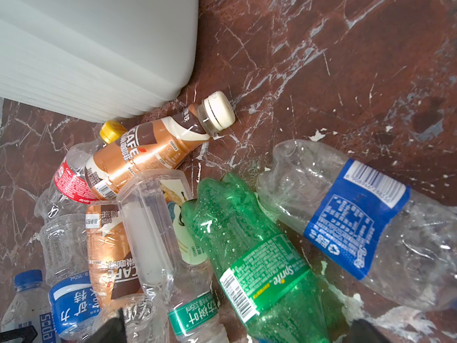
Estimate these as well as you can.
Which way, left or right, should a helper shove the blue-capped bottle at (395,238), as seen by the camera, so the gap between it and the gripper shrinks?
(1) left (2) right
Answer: 1
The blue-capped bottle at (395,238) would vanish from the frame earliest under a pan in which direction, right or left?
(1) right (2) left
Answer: 2
